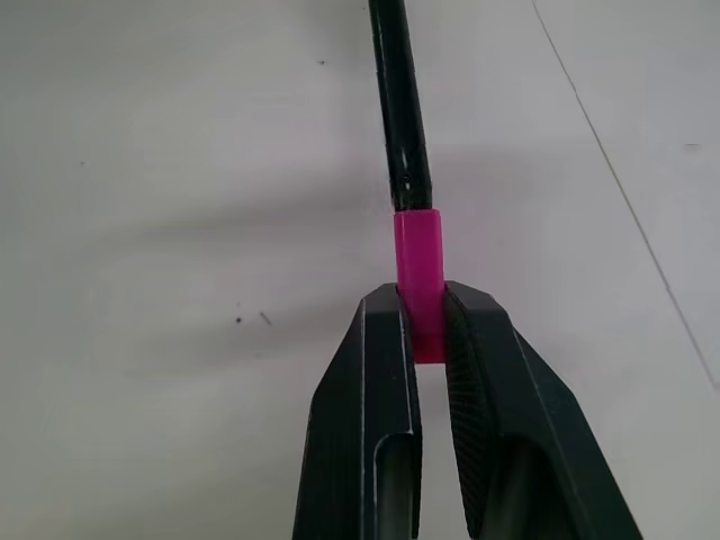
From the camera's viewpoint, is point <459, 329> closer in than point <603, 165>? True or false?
true
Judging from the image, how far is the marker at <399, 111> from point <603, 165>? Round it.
18 cm
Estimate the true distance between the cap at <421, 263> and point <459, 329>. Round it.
2 cm
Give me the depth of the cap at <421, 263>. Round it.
9 cm
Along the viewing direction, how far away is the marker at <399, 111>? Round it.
9 cm
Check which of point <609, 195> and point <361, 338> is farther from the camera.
point <609, 195>
